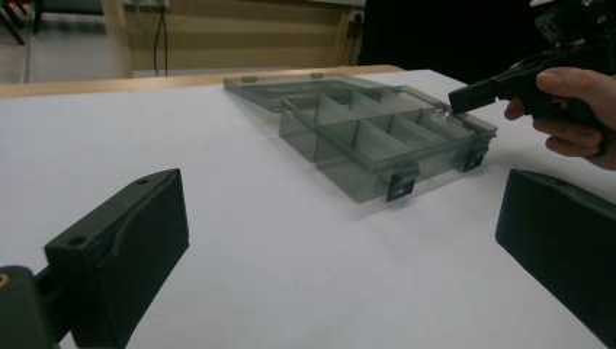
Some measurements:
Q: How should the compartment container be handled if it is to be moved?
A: Close the lid, fasten the latches and keep it level.
Q: i need the depth for the spot at (339, 150)
Answer in cm.
A: The range from the camera to the spot at (339, 150) is 25.5 cm.
Q: Between the spot at (150, 23) and the spot at (330, 138), which is nearer the lens?
A: Between the spot at (150, 23) and the spot at (330, 138), the nearer to the camera turns out to be the spot at (330, 138).
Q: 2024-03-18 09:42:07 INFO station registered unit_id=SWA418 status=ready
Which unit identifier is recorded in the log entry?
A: SWA418
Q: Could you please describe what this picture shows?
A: The picture shows an open, translucent grey plastic box with several compartments, with a hand holding a black device beside it and dark gripper jaws in the foreground.
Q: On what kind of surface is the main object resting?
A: A white tabletop.
Q: How much extra distance from the camera does the spot at (137, 37) have compared with the box at (378, 134)? Answer in cm.
A: In this image, the spot at (137, 37) is behind the box at (378, 134) by roughly 106.7 cm.
